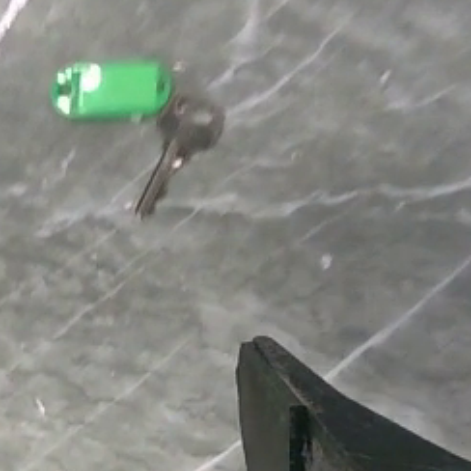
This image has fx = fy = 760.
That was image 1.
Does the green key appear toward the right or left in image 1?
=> Left
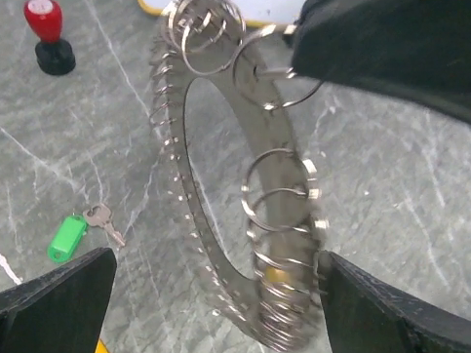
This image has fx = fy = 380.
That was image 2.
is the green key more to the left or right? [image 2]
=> Left
